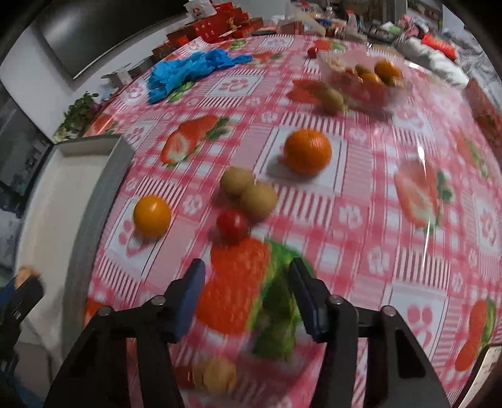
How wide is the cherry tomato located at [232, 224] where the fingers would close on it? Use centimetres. 2.2
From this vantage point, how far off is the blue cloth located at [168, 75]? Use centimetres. 28.9
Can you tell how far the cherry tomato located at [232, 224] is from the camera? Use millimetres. 128
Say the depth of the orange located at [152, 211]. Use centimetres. 13.6
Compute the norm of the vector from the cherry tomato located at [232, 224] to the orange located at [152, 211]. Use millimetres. 64
